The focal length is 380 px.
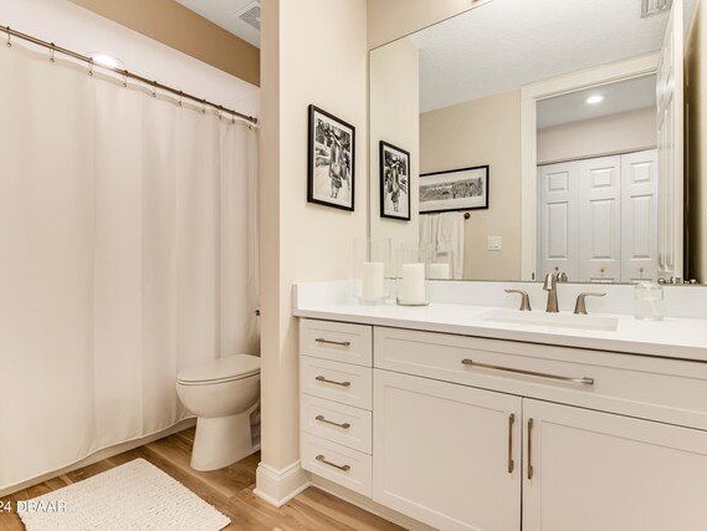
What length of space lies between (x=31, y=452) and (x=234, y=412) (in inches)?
33.6

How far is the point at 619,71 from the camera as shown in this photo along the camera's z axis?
1.46 meters

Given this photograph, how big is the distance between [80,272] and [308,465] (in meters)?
1.42

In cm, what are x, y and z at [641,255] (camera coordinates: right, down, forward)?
(110, -4, 142)

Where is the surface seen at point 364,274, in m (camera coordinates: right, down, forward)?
(0.05, 0.04, 1.79)

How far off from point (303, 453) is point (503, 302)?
1109 mm

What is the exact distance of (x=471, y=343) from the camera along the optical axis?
3.96 feet

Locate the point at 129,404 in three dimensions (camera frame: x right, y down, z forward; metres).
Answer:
(-1.19, 0.74, 2.06)

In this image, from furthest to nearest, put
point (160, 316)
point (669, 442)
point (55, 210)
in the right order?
point (160, 316)
point (55, 210)
point (669, 442)

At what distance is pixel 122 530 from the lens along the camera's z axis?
1.46 metres

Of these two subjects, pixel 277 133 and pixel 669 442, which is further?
pixel 277 133

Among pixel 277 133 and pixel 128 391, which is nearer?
pixel 277 133

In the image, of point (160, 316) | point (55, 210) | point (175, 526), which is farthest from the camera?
point (160, 316)

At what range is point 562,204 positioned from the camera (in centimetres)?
159

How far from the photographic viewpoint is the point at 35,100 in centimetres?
174

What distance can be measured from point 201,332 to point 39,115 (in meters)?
1.34

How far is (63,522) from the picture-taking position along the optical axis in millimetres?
1505

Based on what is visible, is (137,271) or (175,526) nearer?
(175,526)

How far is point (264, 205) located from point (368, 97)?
0.92 metres

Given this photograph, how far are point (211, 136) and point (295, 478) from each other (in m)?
2.00

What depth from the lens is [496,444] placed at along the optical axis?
1.15m

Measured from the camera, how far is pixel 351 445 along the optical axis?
150cm

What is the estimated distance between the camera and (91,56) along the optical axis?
1959 mm
